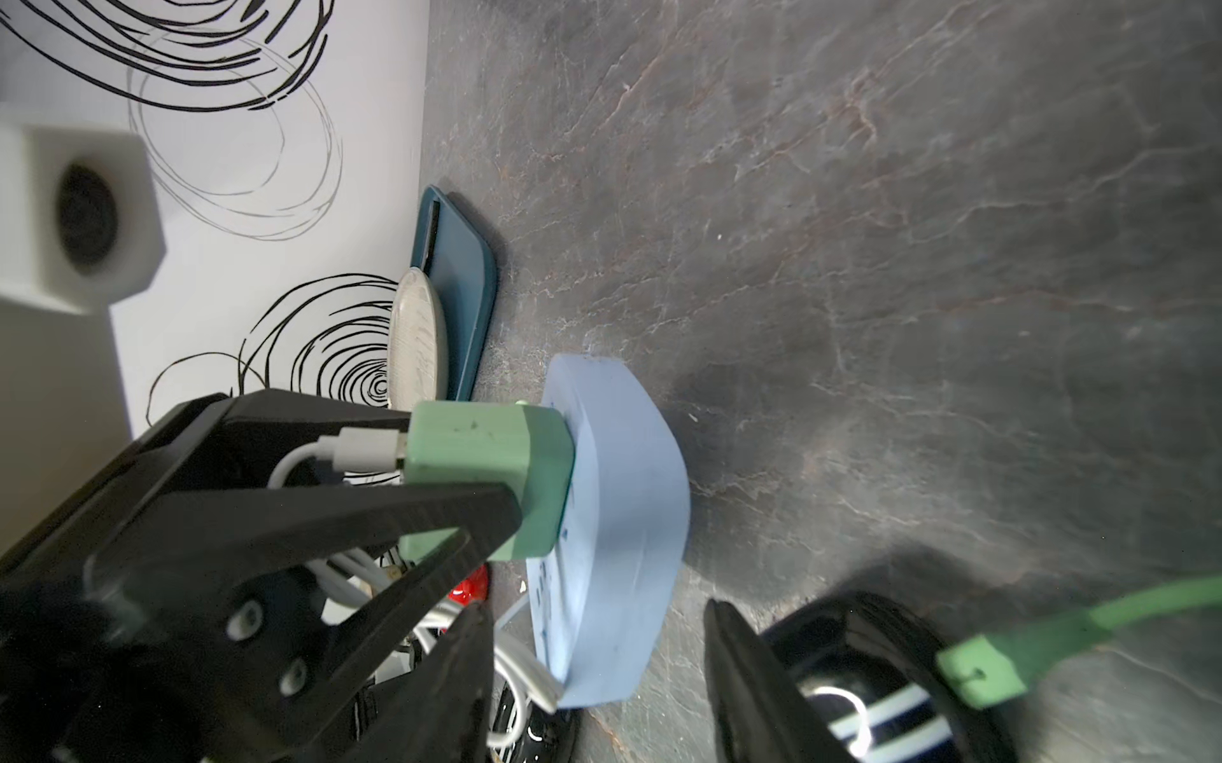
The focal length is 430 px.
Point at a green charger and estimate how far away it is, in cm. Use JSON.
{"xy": [483, 449], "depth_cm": 11.5}
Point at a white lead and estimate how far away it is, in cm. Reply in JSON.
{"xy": [358, 446], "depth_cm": 11.7}
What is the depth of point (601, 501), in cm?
11.0
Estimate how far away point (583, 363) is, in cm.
14.6
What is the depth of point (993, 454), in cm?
10.9
